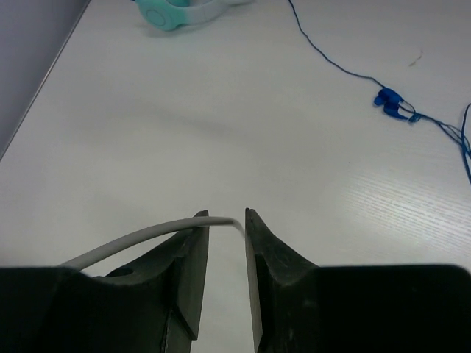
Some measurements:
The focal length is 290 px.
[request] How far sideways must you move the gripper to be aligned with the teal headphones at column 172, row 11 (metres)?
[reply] Roughly 0.096 metres to the left for the teal headphones at column 172, row 11.
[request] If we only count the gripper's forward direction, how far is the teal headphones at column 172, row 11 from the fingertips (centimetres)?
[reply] Something like 42.2 centimetres.
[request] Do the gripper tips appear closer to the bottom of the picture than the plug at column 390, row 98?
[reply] Yes.
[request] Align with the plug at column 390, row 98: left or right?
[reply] That's right.
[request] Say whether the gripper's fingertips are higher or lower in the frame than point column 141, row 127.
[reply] The gripper's fingertips are lower in the frame.
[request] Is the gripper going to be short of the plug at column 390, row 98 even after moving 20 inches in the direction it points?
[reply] No.
